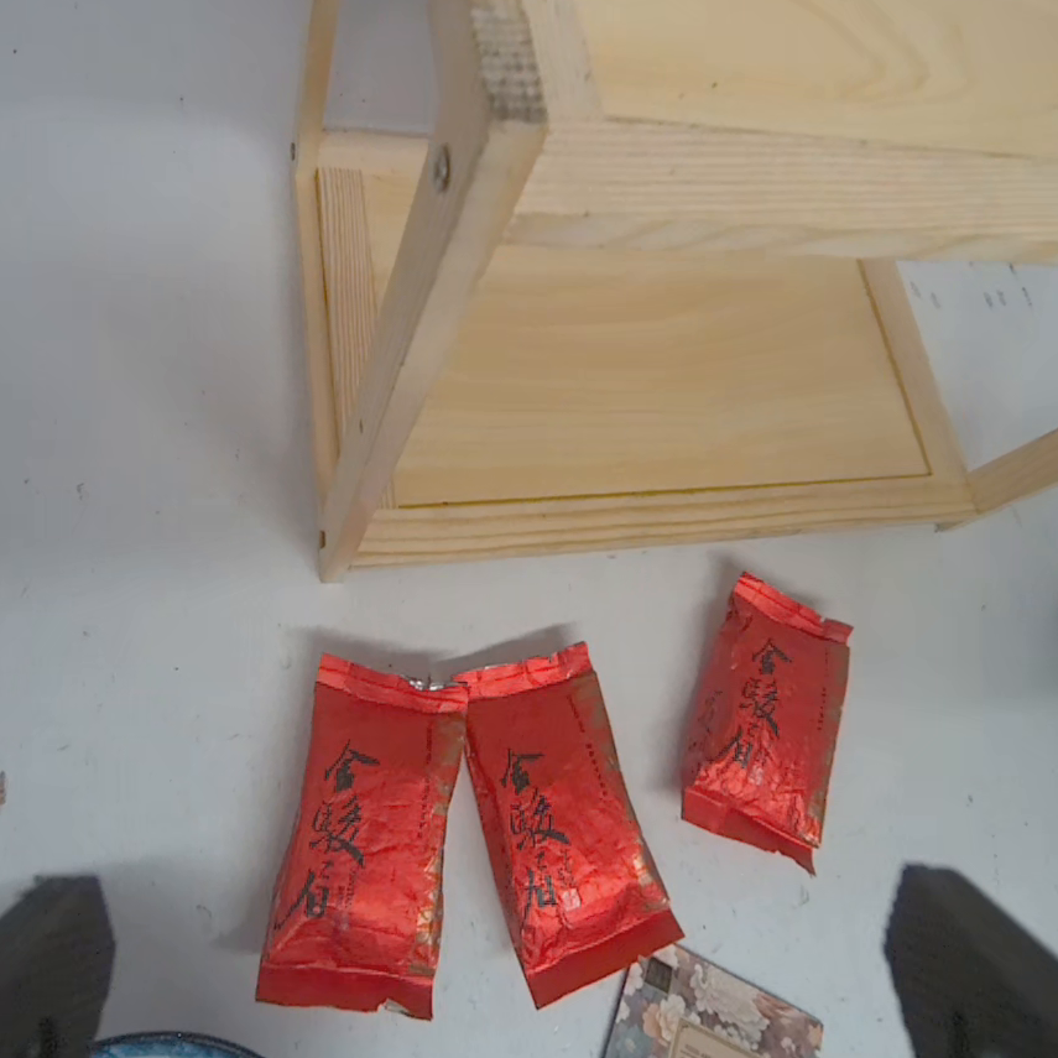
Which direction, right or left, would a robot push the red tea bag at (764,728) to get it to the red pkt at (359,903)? left
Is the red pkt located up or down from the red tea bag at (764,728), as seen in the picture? down
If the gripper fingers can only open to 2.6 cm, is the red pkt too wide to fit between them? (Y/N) Y
